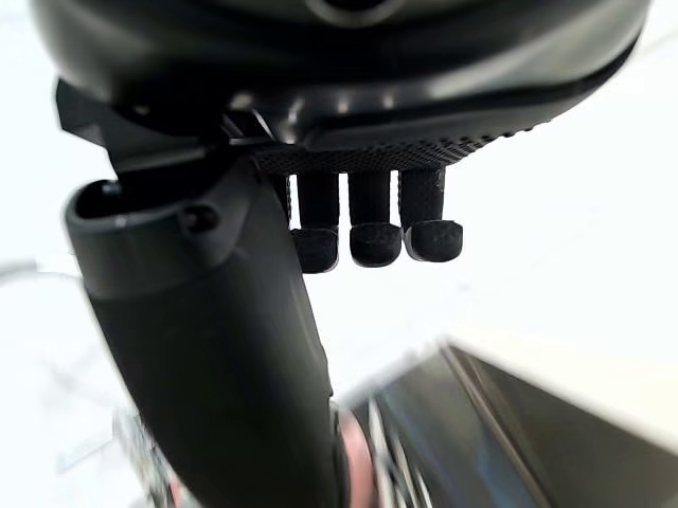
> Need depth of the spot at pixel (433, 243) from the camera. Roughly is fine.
Depth: 5 inches.
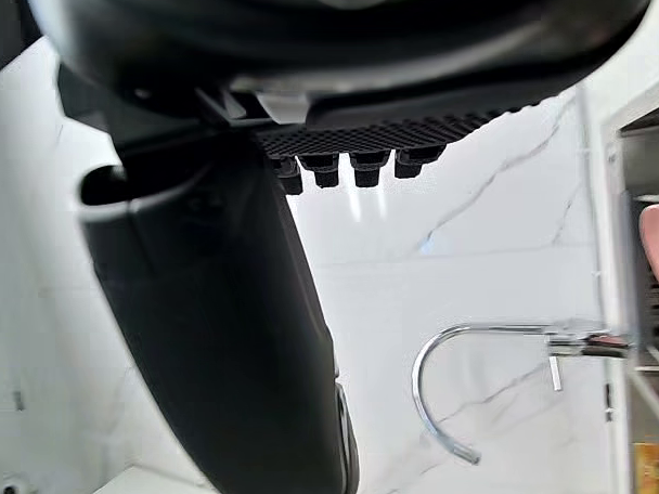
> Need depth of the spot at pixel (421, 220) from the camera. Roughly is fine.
Depth: 27 inches.
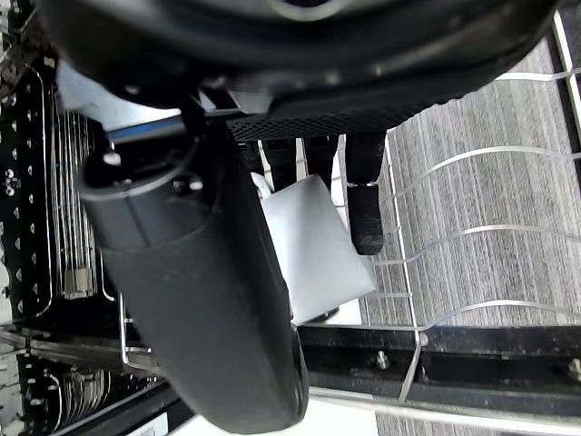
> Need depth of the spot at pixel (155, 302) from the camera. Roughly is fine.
Depth: 2 inches.
